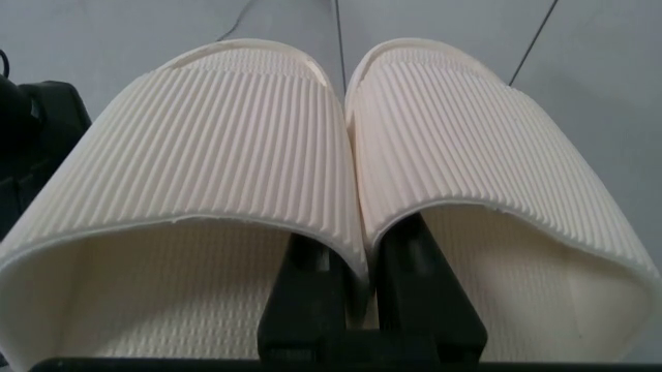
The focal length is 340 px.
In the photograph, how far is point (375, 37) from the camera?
666mm

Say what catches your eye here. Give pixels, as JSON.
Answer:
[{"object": "cream slippers", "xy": [238, 134]}]
